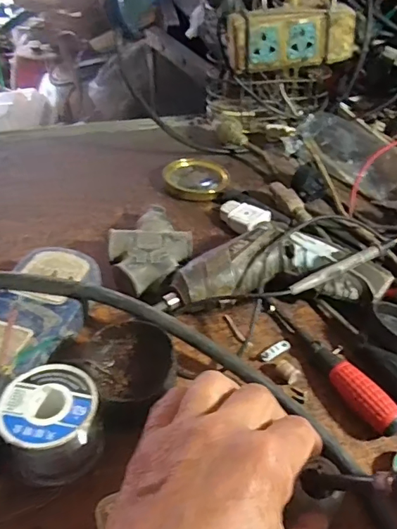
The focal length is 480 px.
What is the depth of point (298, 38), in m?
0.503
